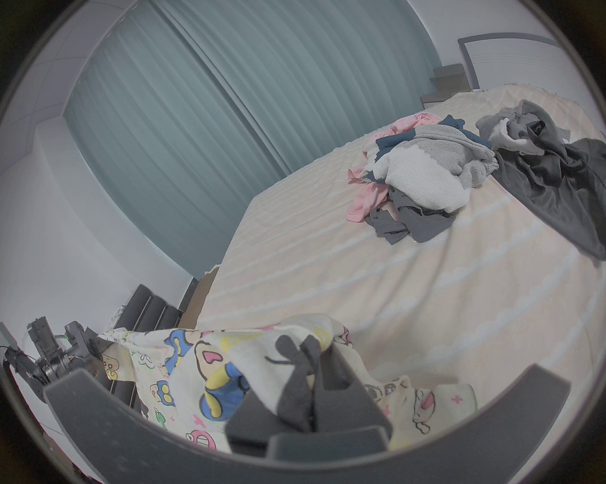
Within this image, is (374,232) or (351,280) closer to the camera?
(351,280)

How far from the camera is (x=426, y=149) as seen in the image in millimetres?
206

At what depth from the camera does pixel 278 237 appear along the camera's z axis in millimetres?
475

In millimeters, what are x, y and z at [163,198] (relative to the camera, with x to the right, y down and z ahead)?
(-1308, -407, 1210)

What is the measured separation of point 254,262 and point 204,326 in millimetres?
226

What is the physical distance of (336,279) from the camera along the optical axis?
0.26m

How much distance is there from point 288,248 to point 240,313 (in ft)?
0.62

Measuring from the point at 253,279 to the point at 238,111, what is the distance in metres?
1.18

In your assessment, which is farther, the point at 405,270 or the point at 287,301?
the point at 287,301

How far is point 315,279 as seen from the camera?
0.28 m

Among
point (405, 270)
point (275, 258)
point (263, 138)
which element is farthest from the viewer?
point (263, 138)

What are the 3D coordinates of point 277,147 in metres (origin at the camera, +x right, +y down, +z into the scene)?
(-0.183, -0.686, 1.080)

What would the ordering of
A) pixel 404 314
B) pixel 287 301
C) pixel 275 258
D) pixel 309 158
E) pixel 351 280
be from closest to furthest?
1. pixel 404 314
2. pixel 351 280
3. pixel 287 301
4. pixel 275 258
5. pixel 309 158

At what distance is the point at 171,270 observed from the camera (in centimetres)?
153.4

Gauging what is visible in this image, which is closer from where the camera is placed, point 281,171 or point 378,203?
point 378,203

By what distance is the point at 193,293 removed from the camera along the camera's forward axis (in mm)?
1679

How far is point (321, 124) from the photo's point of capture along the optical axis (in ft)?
3.37

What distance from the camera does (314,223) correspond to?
1.374 ft

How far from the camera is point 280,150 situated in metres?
1.10

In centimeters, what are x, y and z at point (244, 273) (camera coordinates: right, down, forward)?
(-16.6, 8.9, 44.1)

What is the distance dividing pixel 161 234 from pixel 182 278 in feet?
1.85

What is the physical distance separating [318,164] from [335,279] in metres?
0.74

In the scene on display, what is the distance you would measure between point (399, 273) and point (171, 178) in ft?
5.53
